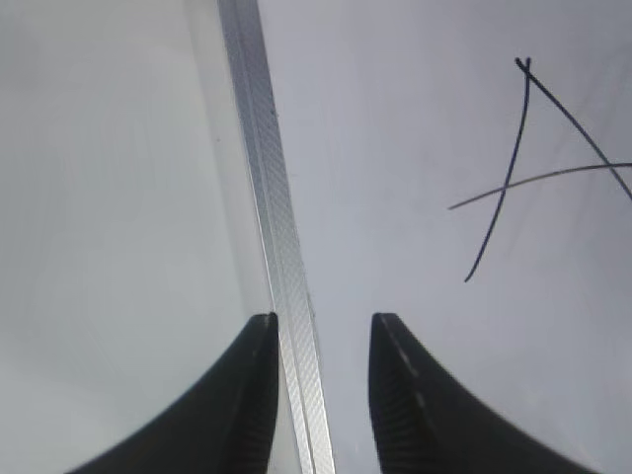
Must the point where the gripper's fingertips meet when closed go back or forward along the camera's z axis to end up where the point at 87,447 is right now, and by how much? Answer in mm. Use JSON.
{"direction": "forward", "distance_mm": 111}

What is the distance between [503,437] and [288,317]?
0.17 meters

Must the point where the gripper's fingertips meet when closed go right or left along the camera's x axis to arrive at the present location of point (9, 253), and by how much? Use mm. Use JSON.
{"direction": "left", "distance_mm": 136}

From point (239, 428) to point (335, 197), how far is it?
0.16 metres

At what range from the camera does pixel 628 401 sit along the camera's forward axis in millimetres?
239

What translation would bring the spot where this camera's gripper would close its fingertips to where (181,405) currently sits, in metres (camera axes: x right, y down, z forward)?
(-0.024, -0.006, -0.043)

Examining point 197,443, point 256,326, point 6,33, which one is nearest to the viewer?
point 197,443

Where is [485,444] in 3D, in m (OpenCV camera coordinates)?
(0.023, 0.031, 0.068)

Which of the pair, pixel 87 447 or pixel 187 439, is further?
pixel 87 447

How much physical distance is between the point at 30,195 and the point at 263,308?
11.3 cm

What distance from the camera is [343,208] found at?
0.735 feet

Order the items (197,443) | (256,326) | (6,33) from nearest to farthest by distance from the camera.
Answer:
(197,443)
(256,326)
(6,33)

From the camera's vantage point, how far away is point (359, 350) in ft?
0.76

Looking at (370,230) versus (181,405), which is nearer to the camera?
(181,405)

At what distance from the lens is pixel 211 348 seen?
0.23 metres

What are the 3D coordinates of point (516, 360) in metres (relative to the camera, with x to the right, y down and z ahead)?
(0.097, 0.068, 0.236)

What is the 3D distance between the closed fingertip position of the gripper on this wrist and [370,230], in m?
0.11

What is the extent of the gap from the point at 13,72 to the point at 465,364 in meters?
0.24

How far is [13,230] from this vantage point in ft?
0.70

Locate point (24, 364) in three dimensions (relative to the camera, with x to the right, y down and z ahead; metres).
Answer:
(-0.131, 0.065, 0.221)

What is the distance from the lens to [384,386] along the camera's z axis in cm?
10.0

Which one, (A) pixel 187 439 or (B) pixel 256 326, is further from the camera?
(B) pixel 256 326

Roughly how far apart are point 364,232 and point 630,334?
0.458ft

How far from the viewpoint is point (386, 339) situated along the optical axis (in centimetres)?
10.1

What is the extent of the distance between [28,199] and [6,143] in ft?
0.08

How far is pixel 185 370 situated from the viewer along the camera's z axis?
23.0 centimetres

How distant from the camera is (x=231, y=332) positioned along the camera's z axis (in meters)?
0.23
